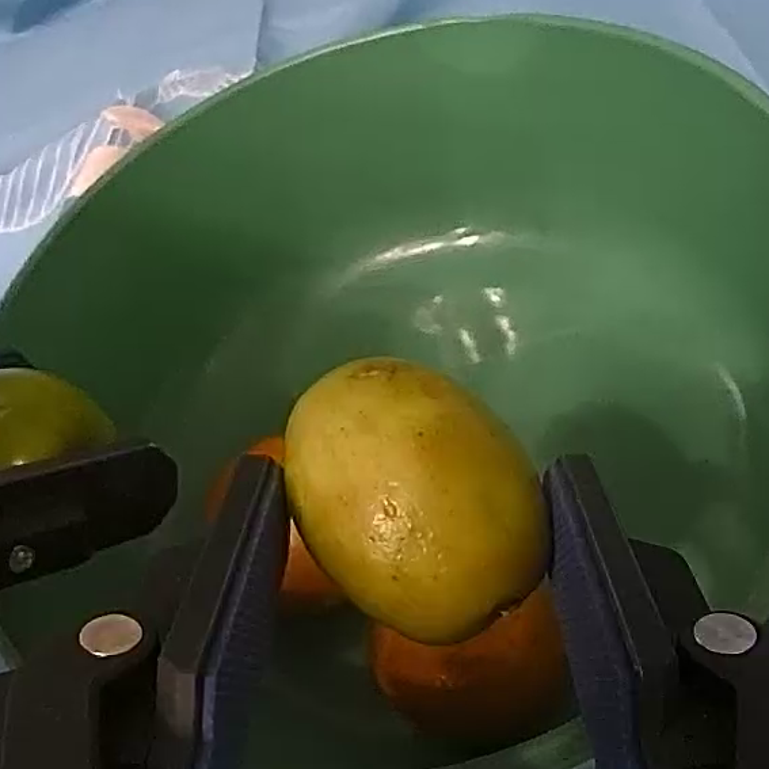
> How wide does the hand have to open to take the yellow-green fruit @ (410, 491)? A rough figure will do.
3 cm
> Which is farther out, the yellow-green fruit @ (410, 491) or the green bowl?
The green bowl
